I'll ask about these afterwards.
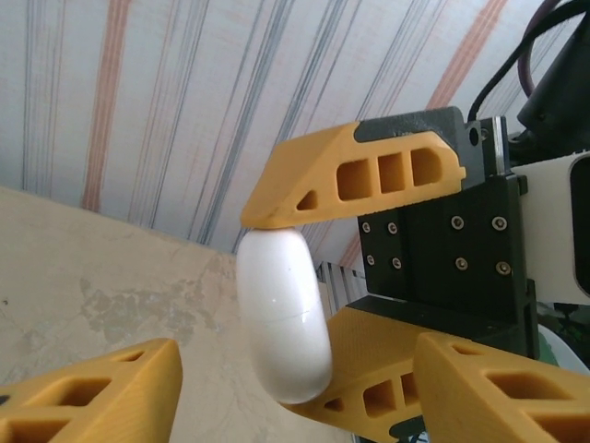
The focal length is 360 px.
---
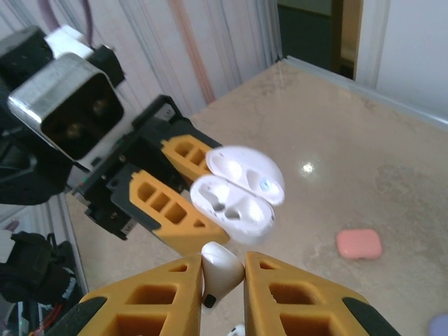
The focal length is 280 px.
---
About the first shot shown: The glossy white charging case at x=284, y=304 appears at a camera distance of 80 millimeters.
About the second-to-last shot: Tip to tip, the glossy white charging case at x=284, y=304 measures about 42 millimeters.
